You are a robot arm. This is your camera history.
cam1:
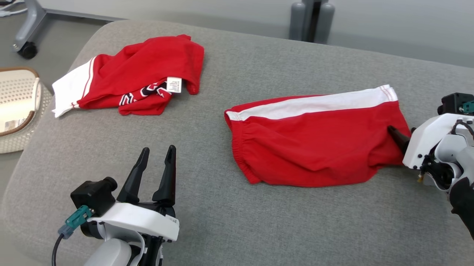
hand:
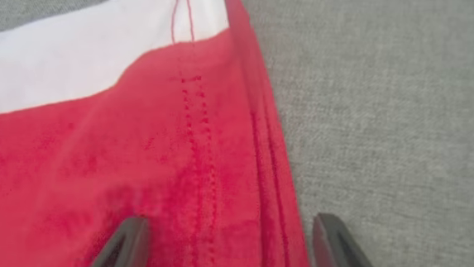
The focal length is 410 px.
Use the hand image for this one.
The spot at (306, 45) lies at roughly 0.157 m from the camera.
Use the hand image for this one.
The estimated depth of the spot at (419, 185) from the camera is 0.128 m.
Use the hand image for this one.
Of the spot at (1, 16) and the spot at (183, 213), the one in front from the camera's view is the spot at (183, 213).
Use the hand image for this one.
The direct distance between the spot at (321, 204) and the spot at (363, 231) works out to 0.015 m.
